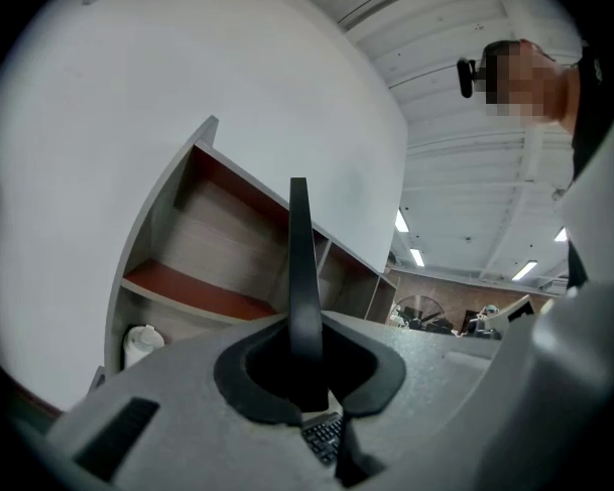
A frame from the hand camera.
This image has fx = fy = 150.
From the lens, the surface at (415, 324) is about 1.54 m away.
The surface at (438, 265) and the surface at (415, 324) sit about 3.82 m from each other.
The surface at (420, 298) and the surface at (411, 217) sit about 1.59 m from each other.
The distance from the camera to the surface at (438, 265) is 4.03 m.
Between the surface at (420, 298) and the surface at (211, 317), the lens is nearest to the surface at (211, 317).
